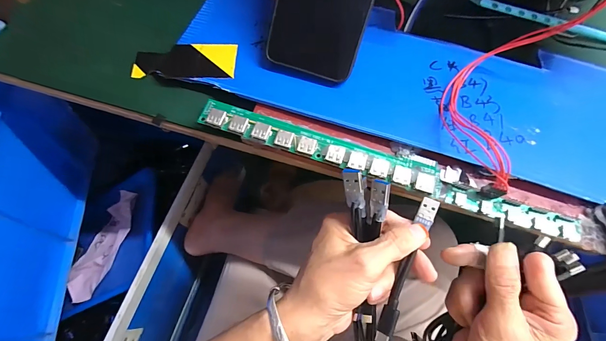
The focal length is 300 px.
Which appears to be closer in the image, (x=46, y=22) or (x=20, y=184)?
(x=46, y=22)

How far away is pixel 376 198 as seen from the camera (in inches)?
8.14

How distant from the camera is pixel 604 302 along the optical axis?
1.476 feet

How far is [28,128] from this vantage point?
36.5 cm

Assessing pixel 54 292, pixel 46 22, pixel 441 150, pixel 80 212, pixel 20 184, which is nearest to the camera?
pixel 441 150

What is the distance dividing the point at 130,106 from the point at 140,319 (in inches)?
13.93

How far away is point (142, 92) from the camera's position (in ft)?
0.895

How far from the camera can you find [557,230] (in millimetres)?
222

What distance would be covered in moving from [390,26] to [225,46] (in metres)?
0.162

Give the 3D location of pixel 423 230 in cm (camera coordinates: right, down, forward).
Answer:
(8.6, 4.3, 21.1)

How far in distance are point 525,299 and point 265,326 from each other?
0.178 meters

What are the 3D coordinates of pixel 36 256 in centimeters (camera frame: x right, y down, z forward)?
(-35.5, 11.5, 39.3)

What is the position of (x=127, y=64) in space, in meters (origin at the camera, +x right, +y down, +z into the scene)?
(-0.168, -0.101, 0.283)

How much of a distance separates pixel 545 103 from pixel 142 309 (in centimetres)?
56.6

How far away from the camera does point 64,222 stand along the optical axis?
1.447ft

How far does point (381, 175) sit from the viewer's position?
0.229m

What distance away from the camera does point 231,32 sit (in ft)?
0.940

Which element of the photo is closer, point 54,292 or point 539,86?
point 539,86

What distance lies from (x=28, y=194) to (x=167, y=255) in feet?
0.650

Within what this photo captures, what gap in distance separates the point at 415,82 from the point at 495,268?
16.2cm

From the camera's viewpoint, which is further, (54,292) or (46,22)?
(54,292)

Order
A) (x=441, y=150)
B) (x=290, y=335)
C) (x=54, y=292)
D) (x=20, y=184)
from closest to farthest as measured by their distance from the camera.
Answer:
(x=290, y=335)
(x=441, y=150)
(x=20, y=184)
(x=54, y=292)

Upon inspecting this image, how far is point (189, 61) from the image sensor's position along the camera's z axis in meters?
0.274
